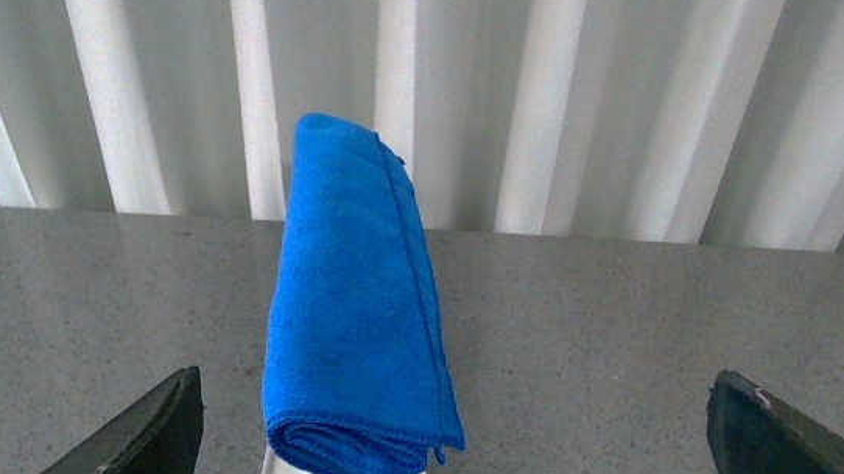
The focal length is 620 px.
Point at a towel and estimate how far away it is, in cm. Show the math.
Position in the image: (355, 309)
Edge pixels: (269, 311), (439, 314)
Apparent span = √((439 − 269)² + (314 − 311)²) = 170 px
Real span ≈ 9.7 cm
Distance from the camera = focal length × real span / apparent span = 620 × 9.7 / 170 = 35.4 cm
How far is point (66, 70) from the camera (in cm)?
65.4
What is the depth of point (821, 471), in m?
0.076
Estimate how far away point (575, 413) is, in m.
0.468
